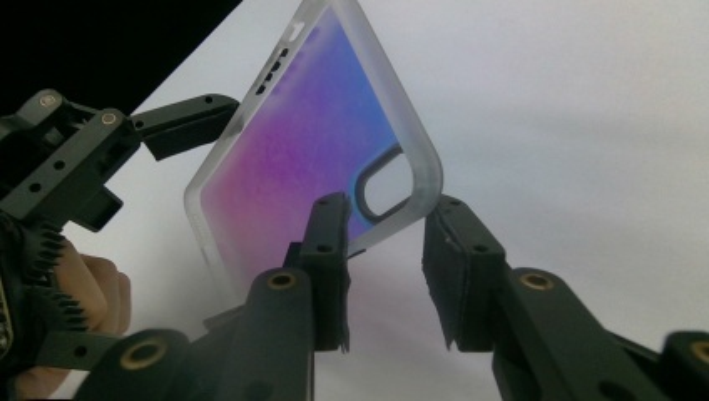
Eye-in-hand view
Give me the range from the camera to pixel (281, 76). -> 0.130 metres
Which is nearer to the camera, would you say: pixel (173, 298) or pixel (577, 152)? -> pixel (577, 152)
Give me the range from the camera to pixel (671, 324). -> 0.148 metres
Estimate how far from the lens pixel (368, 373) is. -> 0.180 metres
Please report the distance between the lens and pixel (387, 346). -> 0.184 metres
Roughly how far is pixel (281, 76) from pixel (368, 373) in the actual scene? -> 0.144 metres
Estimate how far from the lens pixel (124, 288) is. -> 0.176 metres
